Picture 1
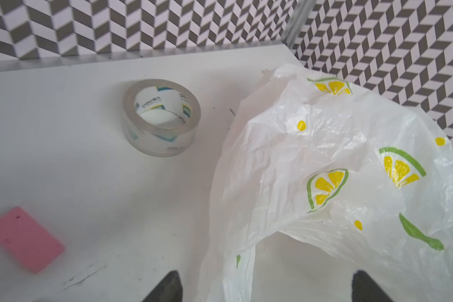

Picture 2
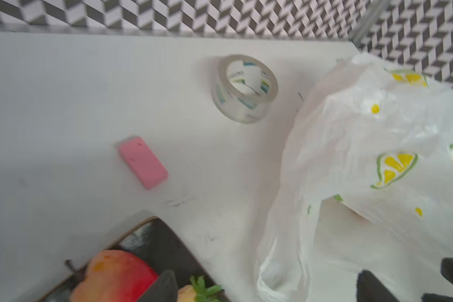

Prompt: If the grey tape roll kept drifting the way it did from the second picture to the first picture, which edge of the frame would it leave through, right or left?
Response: left

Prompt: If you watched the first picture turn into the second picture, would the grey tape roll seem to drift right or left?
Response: right

